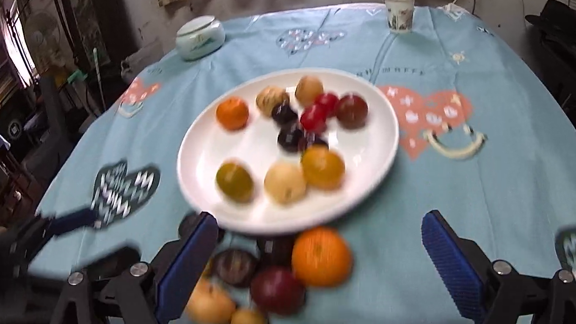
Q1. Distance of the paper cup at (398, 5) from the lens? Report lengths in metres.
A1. 0.488

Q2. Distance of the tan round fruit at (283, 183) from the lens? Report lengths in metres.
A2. 0.230

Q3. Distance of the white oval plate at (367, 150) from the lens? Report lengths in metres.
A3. 0.281

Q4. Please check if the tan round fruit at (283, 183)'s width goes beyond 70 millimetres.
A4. nope

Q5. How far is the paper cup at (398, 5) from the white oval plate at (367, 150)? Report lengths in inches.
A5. 15.2

